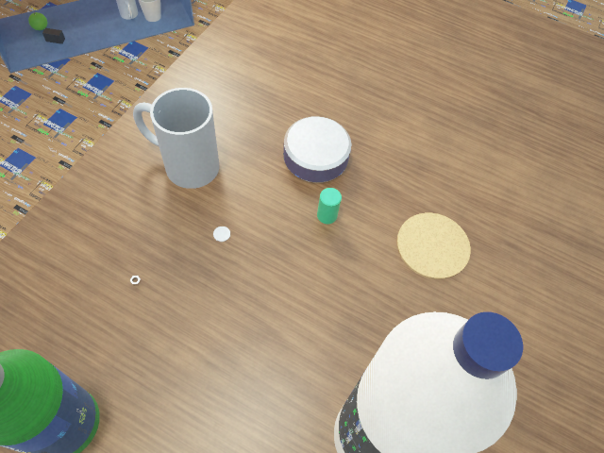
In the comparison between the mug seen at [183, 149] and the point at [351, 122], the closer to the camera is the mug seen at [183, 149].
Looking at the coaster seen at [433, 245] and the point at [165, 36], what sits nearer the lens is the coaster seen at [433, 245].
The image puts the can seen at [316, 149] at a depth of 66.2 centimeters.
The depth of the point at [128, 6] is 195.8 centimeters.
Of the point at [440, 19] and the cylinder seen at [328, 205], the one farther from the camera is the point at [440, 19].
